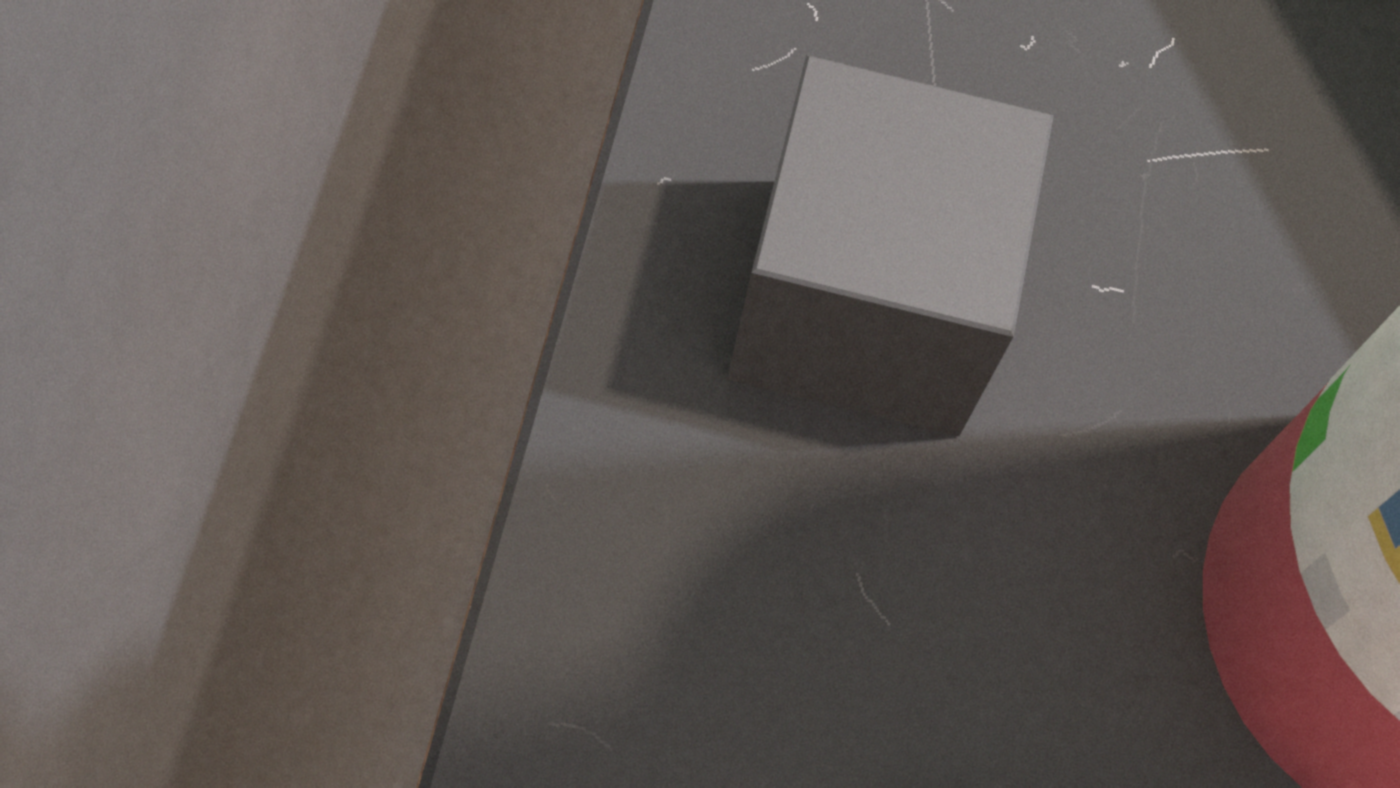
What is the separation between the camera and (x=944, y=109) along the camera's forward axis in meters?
0.300

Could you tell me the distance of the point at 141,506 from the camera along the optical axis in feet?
1.179

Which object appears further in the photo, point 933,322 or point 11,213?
point 933,322

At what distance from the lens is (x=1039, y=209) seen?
34.1 centimetres

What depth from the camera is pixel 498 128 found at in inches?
27.01

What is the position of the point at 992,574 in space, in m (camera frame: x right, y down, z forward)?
(0.048, 0.030, 0.312)

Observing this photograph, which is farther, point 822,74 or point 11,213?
point 822,74

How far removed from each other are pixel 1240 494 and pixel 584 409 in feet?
0.358

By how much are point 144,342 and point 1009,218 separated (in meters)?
0.155

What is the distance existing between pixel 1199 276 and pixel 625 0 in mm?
722

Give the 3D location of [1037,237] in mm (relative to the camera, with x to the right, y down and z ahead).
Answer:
(61, -28, 339)

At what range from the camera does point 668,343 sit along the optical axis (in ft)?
1.065

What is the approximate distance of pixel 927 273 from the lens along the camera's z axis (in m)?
0.288

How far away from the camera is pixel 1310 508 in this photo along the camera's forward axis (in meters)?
0.270

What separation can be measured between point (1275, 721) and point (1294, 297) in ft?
0.270

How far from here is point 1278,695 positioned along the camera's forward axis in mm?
291

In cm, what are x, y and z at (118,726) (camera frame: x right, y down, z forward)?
(-11.7, 6.7, 37.9)

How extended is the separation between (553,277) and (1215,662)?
71.0 cm

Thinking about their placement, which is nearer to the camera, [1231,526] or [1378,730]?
[1378,730]

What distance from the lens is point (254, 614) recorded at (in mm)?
478

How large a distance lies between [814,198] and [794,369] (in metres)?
0.034
